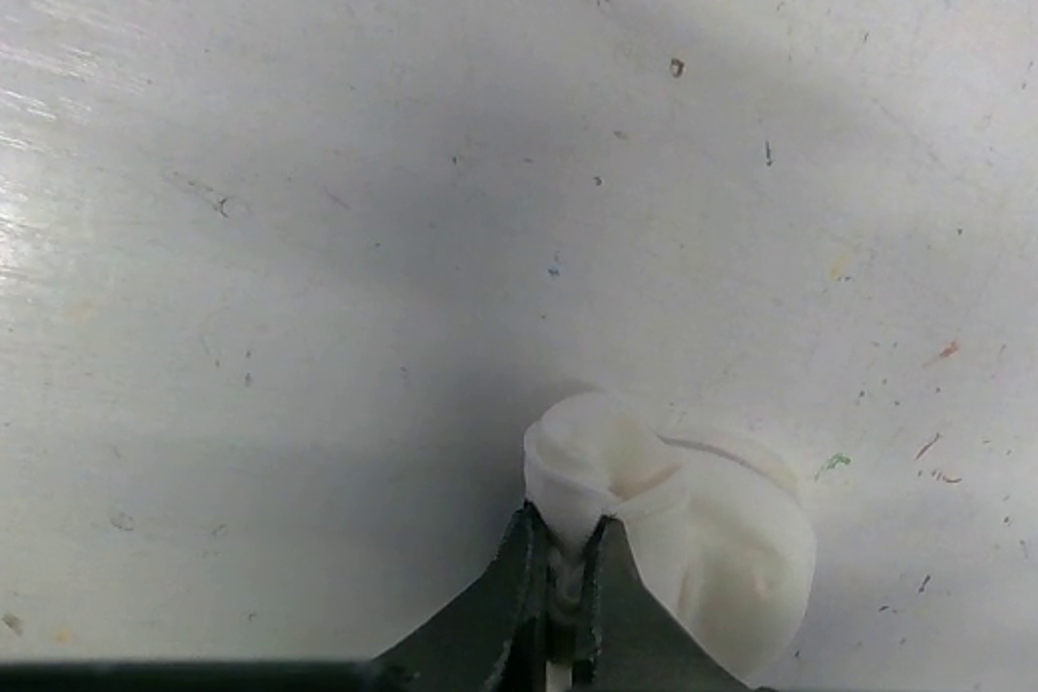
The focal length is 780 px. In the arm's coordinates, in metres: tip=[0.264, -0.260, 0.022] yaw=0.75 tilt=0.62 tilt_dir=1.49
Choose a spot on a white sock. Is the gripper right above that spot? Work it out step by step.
White sock: at (720, 533)
Where the gripper would land: (547, 496)
Gap right in the picture ≈ 0.038 m
Gap up in the picture ≈ -0.015 m
Picture right, in the arm's axes = (cos(yaw), sin(yaw)) = (cos(0.75), sin(0.75)) = (0.732, 0.682)
Picture up, in the arm's axes = (-sin(yaw), cos(yaw)) = (-0.682, 0.732)
Move = gap right · picture right + gap up · picture up = 0.038 · (0.732, 0.682) + (-0.015) · (-0.682, 0.732) = (0.038, 0.015) m
Goal = tip + move = (0.264, -0.260) + (0.038, 0.015) = (0.302, -0.245) m
Distance to move = √(0.038² + 0.015²) = 0.041 m
Lined up (within 0.02 m)? 0.041 ≥ 0.02, so no
